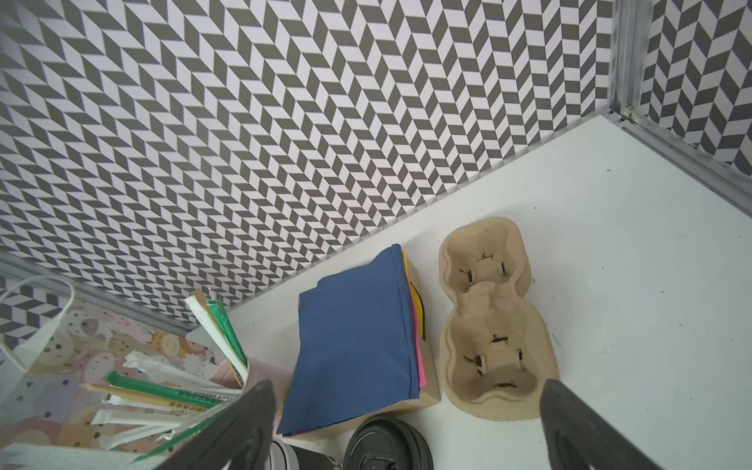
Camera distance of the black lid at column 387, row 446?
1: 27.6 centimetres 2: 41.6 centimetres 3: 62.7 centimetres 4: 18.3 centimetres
1
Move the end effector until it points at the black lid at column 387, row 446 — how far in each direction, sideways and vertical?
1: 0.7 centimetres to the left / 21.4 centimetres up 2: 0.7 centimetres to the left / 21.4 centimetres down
2
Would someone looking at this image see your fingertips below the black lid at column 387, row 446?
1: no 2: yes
1
